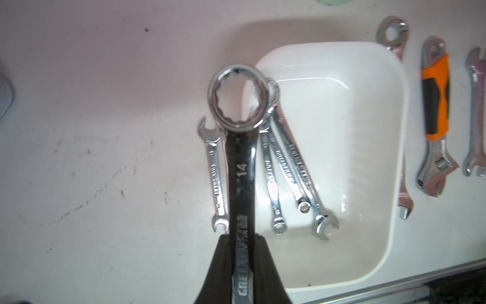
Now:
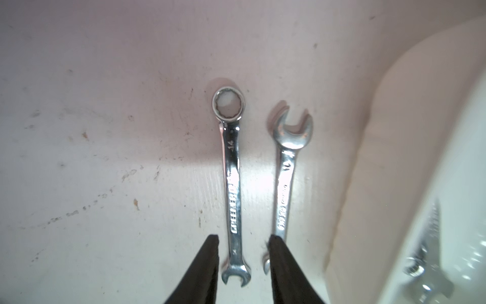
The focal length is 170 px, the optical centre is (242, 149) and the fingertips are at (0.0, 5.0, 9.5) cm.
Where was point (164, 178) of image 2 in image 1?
[139, 173]
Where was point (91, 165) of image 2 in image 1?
[92, 171]
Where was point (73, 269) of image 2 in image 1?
[77, 254]
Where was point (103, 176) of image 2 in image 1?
[100, 177]
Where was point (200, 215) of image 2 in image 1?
[165, 195]
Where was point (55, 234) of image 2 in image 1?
[65, 226]
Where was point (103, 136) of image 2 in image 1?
[100, 151]
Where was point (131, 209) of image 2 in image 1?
[119, 198]
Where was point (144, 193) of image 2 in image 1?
[127, 185]
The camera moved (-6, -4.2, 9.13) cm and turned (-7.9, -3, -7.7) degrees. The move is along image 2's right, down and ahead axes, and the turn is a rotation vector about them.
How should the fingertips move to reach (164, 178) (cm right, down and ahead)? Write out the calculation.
Match in image 1: (139, 173)
Lens distortion: small
With the camera's turn undone = (139, 173) rotated by (7.9, 3, 7.7) degrees = (151, 136)
Shift in y = 136 - 178 = -42 px
Pixels from centre = 136 - 149 = -13 px
Depth = (focal length * move down - pixels from centre * move ahead) / shift = (170 * (-4.2) - (-13) * 9.13) / (-42) = (-714 - (-118.69)) / (-42) = -595.31 / (-42) = 14.2 cm
Right of the camera = (x - centre x) * depth / focal length = (164 - 242) * 14.2 / 170 = -6.5 cm
Down from the camera = (y - centre y) * depth / focal length = (178 - 149) * 14.2 / 170 = 2.4 cm
From the fingertips = (right, down, depth) - fingertips = (-6.5, 2.4, 14.2) - (0.0, 5.0, 9.5) = (-6.5, -2.6, 4.7) cm
If I closed now, would that point be between the fingertips? no
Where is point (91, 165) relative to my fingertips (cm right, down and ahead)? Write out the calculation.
Match in image 1: (92, 171)
Lens distortion: small
With the camera's turn undone = (92, 171) rotated by (7.9, 3, 7.7) degrees = (107, 128)
Shift in y = 128 - 165 = -37 px
Pixels from centre = 128 - 149 = -21 px
Depth = (focal length * move down - pixels from centre * move ahead) / shift = (170 * (-4.2) - (-21) * 9.13) / (-37) = (-714 - (-191.73)) / (-37) = -522.27 / (-37) = 14.1 cm
Right of the camera = (x - centre x) * depth / focal length = (91 - 242) * 14.1 / 170 = -12.5 cm
Down from the camera = (y - centre y) * depth / focal length = (165 - 149) * 14.1 / 170 = 1.3 cm
From the fingertips = (right, down, depth) - fingertips = (-12.5, 1.3, 14.1) - (0.0, 5.0, 9.5) = (-12.5, -3.7, 4.6) cm
If I closed now, would that point be between the fingertips? no
